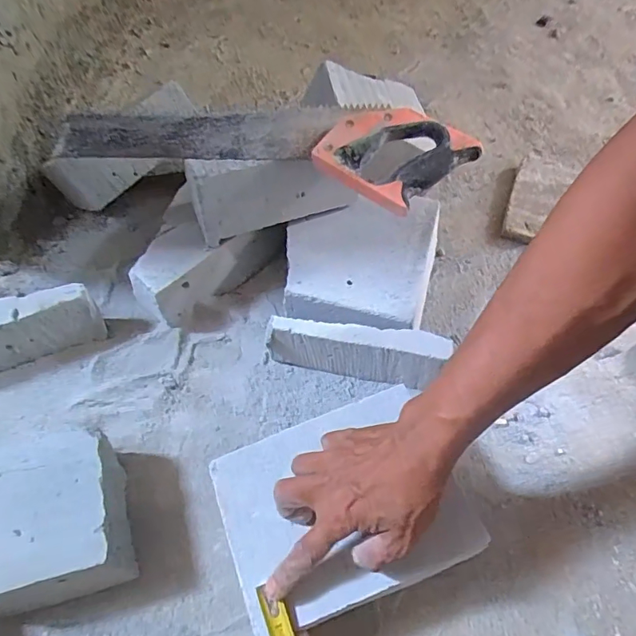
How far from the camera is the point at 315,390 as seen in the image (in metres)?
0.549

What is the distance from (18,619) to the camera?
0.415 m

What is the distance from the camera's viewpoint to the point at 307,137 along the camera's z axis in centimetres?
52.4

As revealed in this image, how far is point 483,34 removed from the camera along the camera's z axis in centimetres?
100.4

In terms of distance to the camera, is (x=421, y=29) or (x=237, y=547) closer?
(x=237, y=547)

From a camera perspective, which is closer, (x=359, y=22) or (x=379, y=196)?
(x=379, y=196)

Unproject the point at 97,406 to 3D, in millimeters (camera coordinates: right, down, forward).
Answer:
(-247, 99, 530)

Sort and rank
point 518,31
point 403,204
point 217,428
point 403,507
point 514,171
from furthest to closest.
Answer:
point 518,31
point 514,171
point 217,428
point 403,204
point 403,507

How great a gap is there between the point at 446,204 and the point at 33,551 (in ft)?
2.171

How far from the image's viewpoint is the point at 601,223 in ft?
0.873

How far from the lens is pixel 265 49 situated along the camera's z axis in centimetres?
99.2

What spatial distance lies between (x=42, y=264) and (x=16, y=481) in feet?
1.112

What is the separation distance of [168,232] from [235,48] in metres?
0.604

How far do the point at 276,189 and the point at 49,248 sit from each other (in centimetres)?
35.0

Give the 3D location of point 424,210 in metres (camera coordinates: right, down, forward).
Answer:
(0.138, -0.139, 0.612)

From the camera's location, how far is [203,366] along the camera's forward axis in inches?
22.39

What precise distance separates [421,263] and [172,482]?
14.43 inches

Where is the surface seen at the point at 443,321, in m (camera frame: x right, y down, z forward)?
(0.162, 0.005, 0.611)

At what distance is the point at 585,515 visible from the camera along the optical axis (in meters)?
0.472

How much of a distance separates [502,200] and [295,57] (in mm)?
536

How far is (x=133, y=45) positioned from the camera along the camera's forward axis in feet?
3.172

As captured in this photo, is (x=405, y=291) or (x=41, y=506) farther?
(x=405, y=291)

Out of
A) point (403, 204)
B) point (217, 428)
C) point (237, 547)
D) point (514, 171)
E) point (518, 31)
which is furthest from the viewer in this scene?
point (518, 31)
